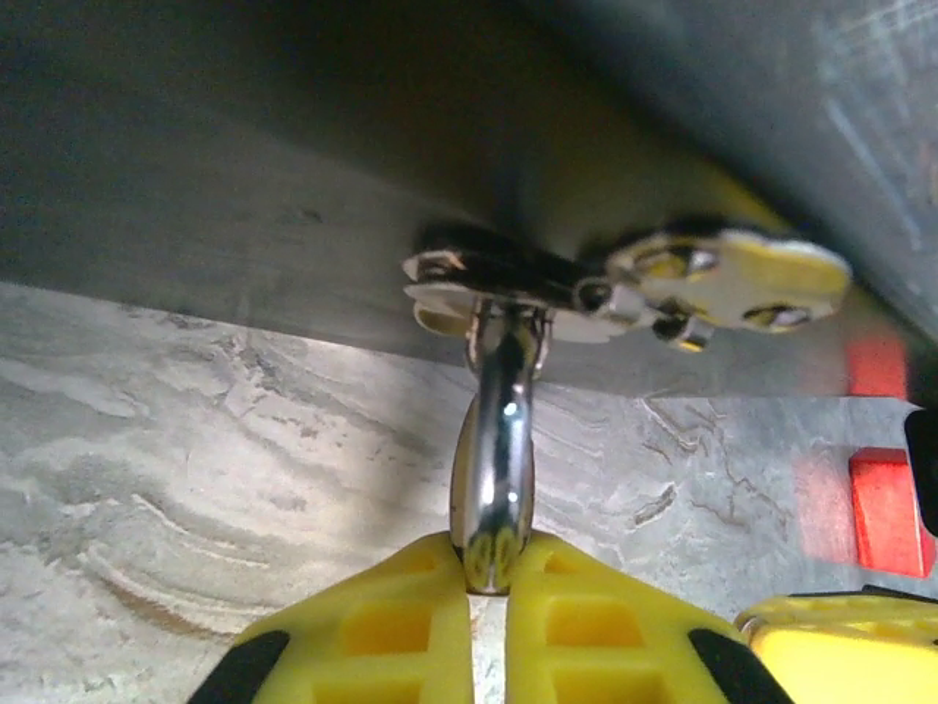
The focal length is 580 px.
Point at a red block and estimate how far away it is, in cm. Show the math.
Pixel: (894, 541)
Opposite edges: (885, 448), (899, 574)
Size in pixels = √((899 - 885)² + (574 - 448)²) = 127 px
Actual size ≈ 6.4 cm
Distance from the camera = focal length × actual size / size in pixels = 580 × 6.4 / 127 = 29.2 cm
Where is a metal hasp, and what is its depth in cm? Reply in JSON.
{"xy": [509, 336], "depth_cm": 6.4}
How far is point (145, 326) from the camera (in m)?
0.08
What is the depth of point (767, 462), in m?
0.23
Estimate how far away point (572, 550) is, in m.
0.08
